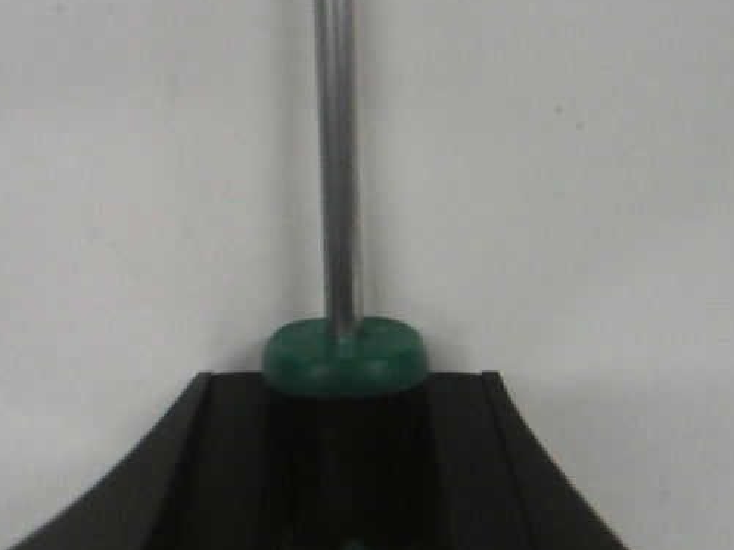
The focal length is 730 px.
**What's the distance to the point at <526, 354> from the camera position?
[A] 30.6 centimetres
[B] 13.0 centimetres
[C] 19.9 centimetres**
[B]

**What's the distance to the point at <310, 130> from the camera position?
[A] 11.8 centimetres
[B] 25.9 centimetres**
[A]

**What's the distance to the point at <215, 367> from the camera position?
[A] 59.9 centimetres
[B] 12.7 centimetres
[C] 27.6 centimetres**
[B]

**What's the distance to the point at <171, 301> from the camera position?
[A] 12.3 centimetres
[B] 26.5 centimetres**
[A]

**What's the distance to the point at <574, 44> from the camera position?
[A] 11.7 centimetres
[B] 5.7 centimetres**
[A]

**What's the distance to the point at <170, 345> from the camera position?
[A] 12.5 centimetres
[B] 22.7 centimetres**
[A]

